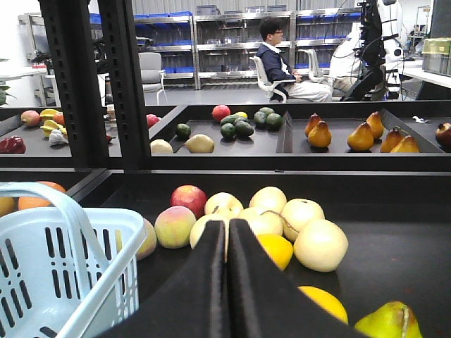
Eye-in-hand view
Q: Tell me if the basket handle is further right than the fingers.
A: No.
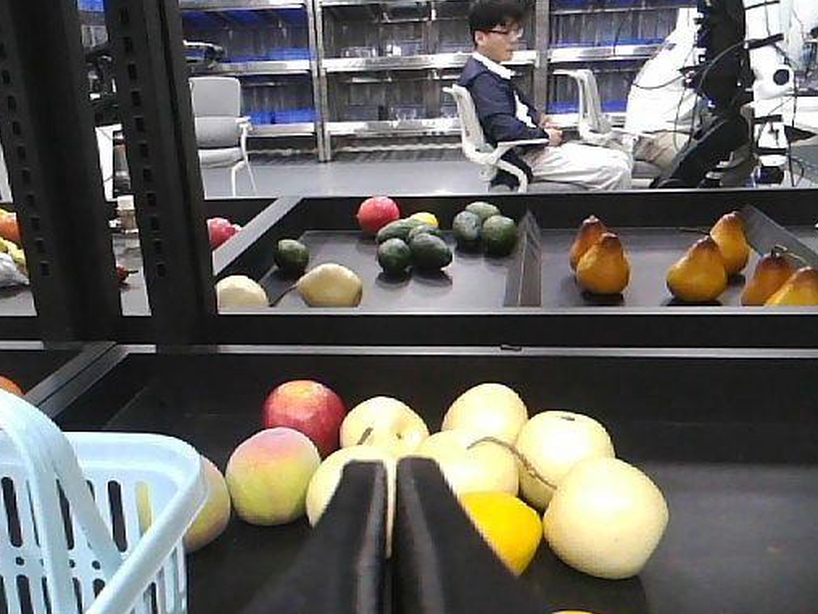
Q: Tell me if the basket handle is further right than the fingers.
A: No.
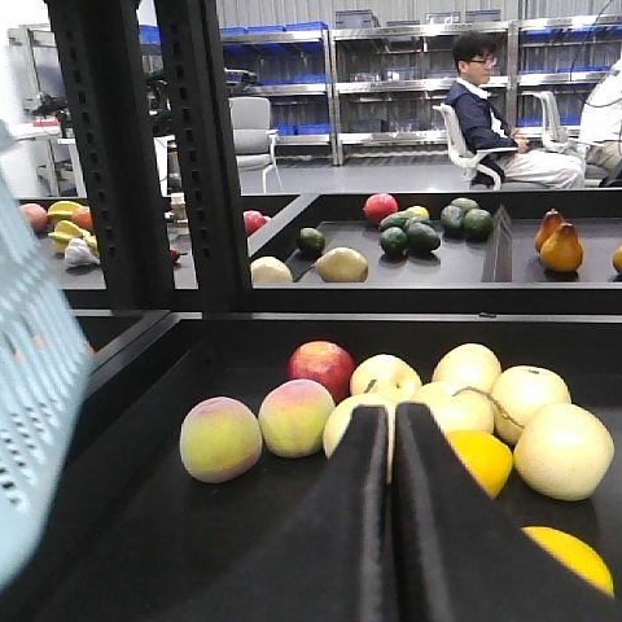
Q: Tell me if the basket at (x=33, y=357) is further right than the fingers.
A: No.
